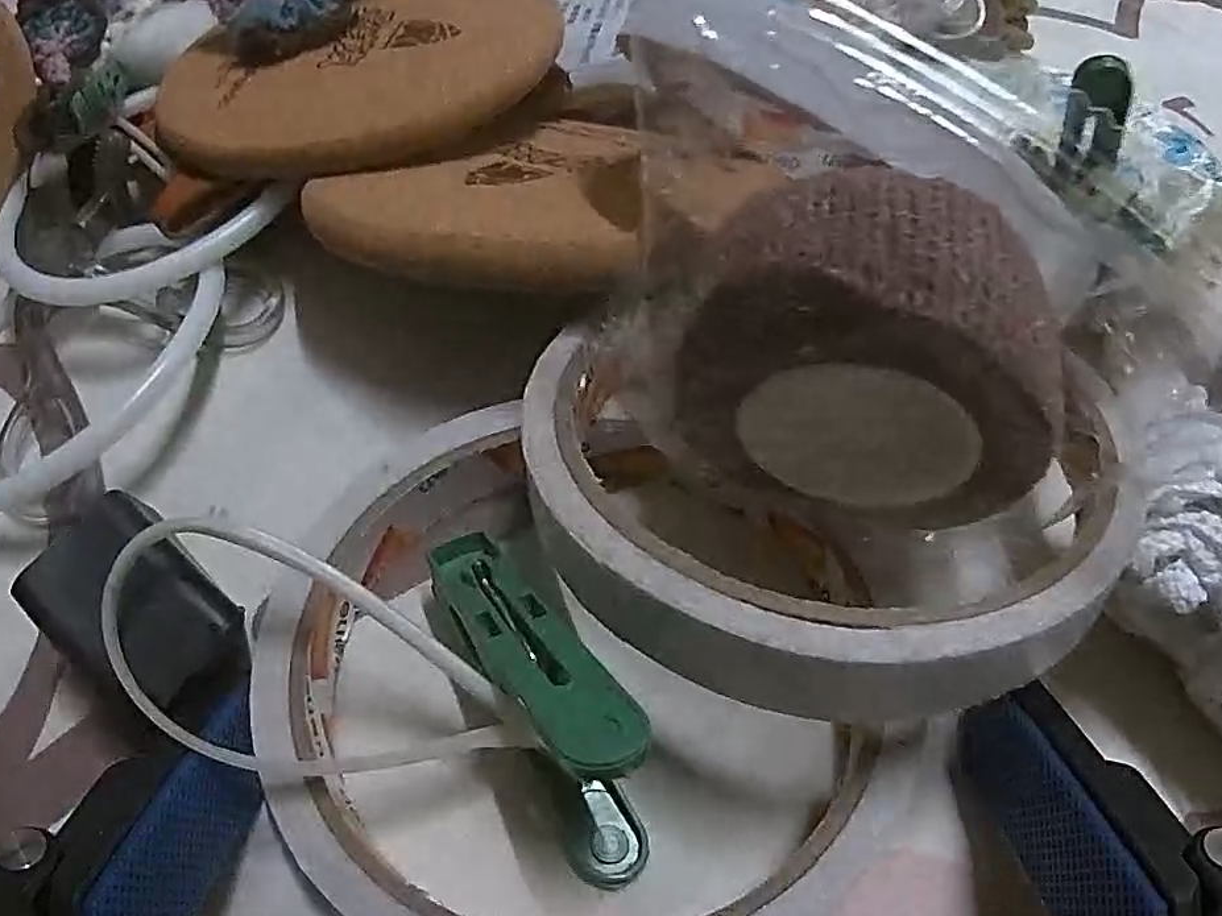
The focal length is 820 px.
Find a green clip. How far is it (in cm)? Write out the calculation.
Location: (527, 650)
Opposite edges: (498, 689), (571, 628)
Size in the image = √((571 - 498)² + (689 - 628)²) = 95 px
True size ≈ 1.1 cm
Distance = focal length · true size / size in the image = 820 · 1.1 / 95 = 9.5 cm
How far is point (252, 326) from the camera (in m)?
0.149
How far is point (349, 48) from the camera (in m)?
0.155
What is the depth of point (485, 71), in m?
0.148
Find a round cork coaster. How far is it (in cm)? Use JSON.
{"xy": [447, 42], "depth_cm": 15.5}
